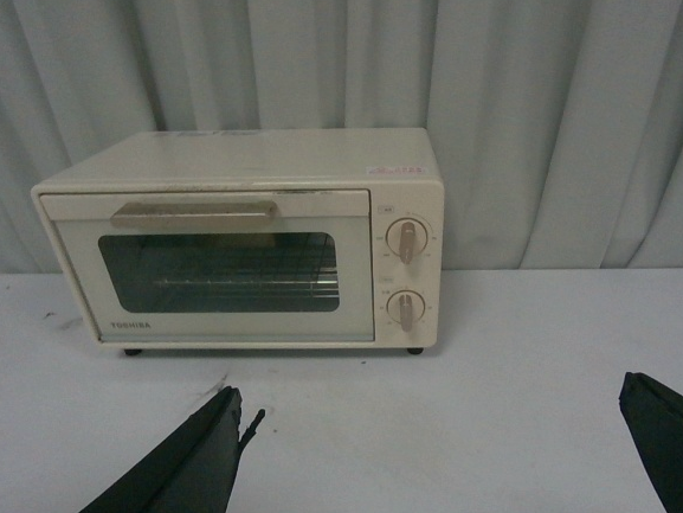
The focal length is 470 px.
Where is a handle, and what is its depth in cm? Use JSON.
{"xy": [149, 216], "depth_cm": 38.8}
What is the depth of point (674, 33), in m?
0.51
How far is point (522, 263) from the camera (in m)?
0.65
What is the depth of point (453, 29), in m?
0.49
